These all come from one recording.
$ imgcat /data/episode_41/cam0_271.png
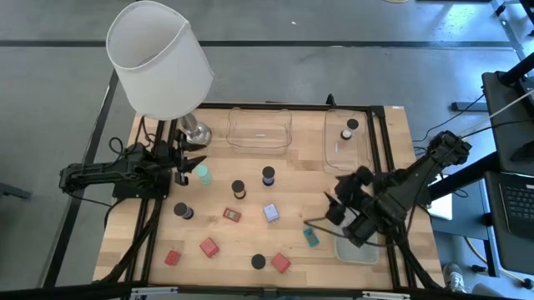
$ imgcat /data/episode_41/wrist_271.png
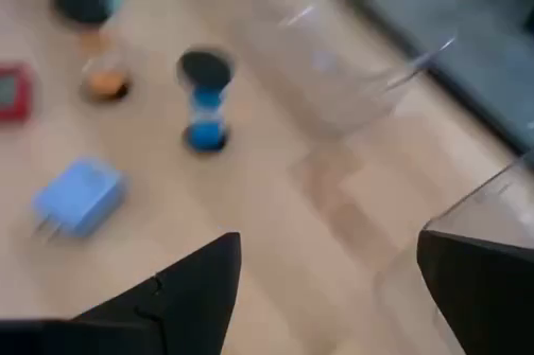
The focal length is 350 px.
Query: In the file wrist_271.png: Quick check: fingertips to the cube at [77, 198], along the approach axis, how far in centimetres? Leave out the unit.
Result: 16.7
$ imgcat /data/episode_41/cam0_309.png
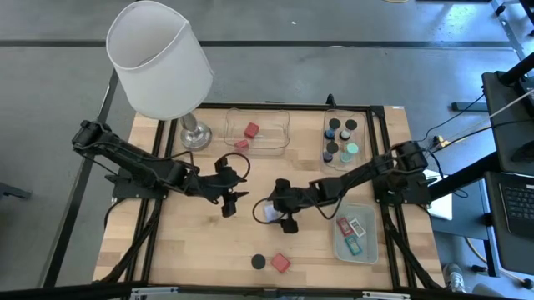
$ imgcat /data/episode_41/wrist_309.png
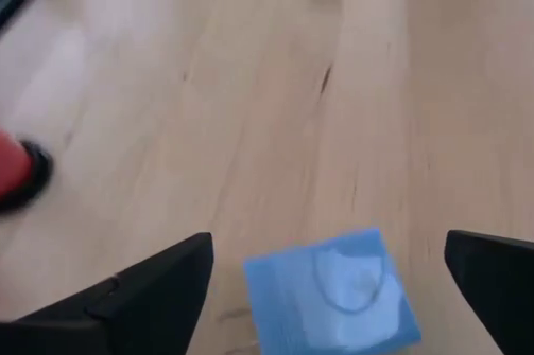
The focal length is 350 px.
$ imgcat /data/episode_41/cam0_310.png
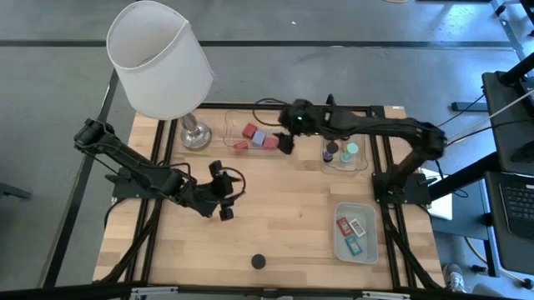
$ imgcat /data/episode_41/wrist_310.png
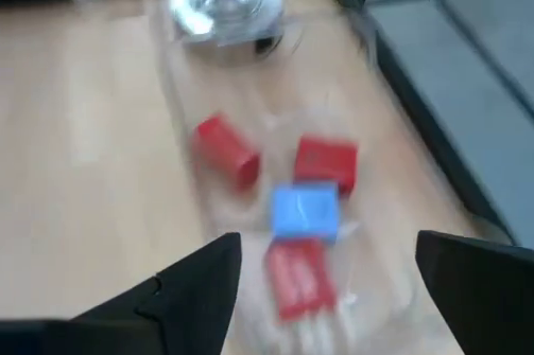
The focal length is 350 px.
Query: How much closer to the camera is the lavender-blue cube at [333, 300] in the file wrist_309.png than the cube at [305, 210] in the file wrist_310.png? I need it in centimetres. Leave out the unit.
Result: 16.4
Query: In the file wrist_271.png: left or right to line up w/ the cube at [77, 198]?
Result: left
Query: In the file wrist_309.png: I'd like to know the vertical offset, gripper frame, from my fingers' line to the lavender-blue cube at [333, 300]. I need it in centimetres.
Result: 2.4 down
